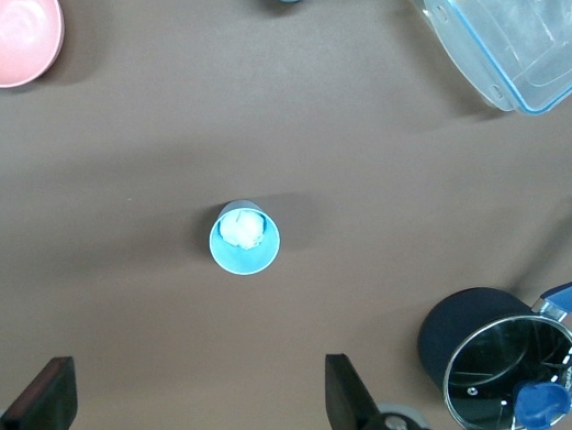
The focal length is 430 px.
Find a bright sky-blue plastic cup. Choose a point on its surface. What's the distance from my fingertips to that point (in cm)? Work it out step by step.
Where the fingertips would meet: pixel (201, 361), depth ≈ 16.4 cm
Bright sky-blue plastic cup: pixel (238, 260), depth ≈ 51.2 cm
Ahead = object depth - fingertip depth = 51.2 - 16.4 = 34.8 cm
Right of the fingertips ≈ 2.1 cm
Down from the fingertips ≈ 0.5 cm
Total distance = √(ahead² + right² + down²) = √(34.8² + 2.1² + 0.5²) = 34.9 cm
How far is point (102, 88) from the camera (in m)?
0.503
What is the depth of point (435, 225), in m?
0.549
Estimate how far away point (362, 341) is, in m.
0.592
